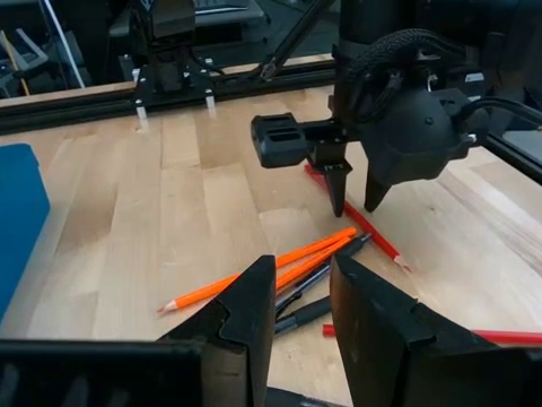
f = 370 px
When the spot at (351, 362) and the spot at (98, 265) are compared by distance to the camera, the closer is the spot at (351, 362).
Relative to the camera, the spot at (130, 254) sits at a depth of 0.317 m.
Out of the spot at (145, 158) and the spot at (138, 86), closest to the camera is the spot at (145, 158).
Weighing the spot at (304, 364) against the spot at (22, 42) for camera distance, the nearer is the spot at (304, 364).
